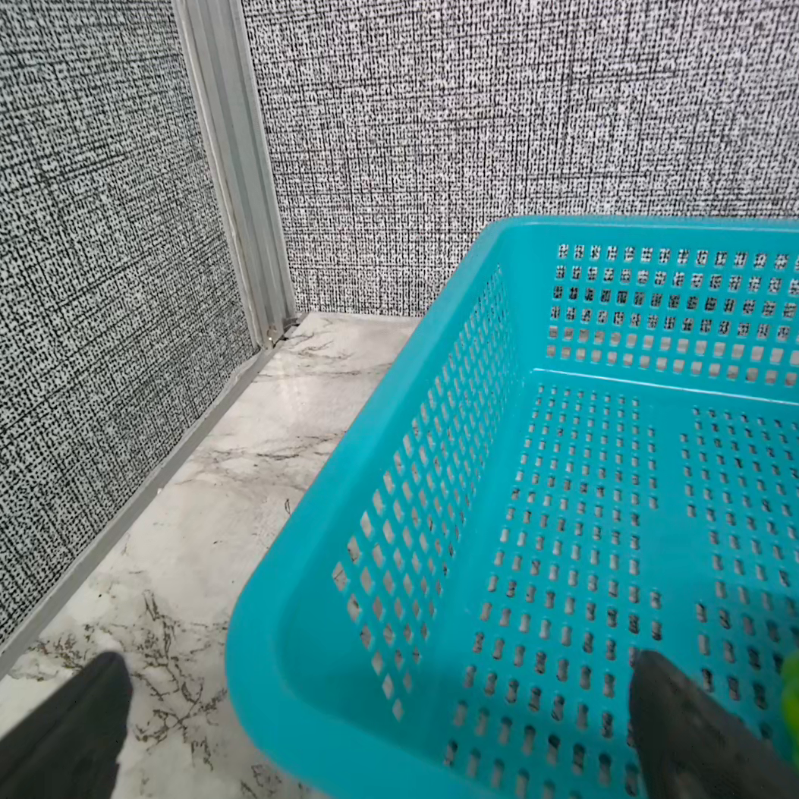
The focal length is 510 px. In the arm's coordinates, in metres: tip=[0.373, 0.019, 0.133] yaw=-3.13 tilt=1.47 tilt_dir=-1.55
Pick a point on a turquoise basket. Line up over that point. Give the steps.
Turquoise basket: at (697, 440)
Spot straight below the gripper: (375, 734)
Error right in the picture ≈ 0.192 m
Error up in the picture ≈ 0.189 m
Picture right, in the arm's axes = (cos(yaw), sin(yaw)) = (cos(-3.13), sin(-3.13)) = (-1.000, -0.012)
Picture up, in the arm's axes = (-sin(yaw), cos(yaw)) = (0.012, -1.000)
Move = error right × picture right + error up × picture up = 0.192 × (-1.000, -0.012) + 0.189 × (0.012, -1.000) = (-0.190, -0.191) m
Target = tip + move = (0.373, 0.019) + (-0.190, -0.191) = (0.183, -0.172) m
Distance to move = √((-0.190)² + (-0.191)²) = 0.269 m
Already lined up (within 0.02 m)? 0.269 ≥ 0.02, so no
